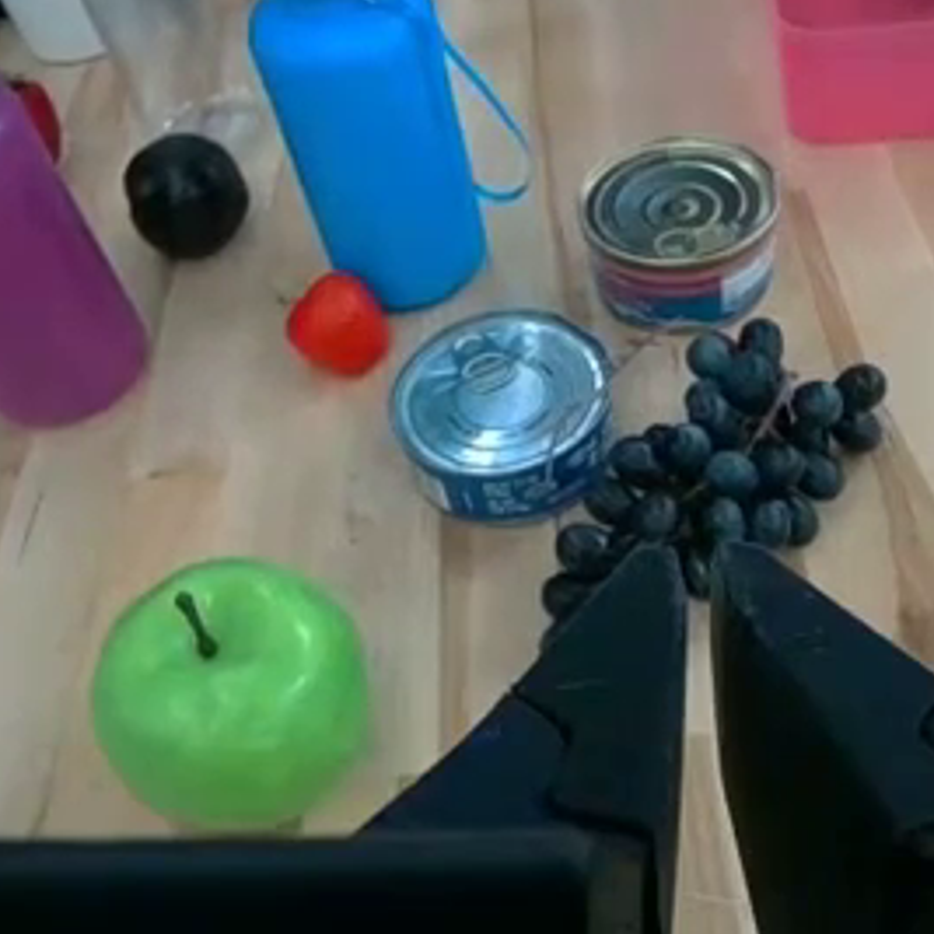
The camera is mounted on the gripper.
Operator: So between the red berry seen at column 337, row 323 and the blue-labelled tin seen at column 498, row 407, which one is the smaller item in reality?
Robot: The red berry.
Operator: Where is the red berry relative to the blue-labelled tin seen at column 498, row 407 in the image, left or right?
Robot: Left.
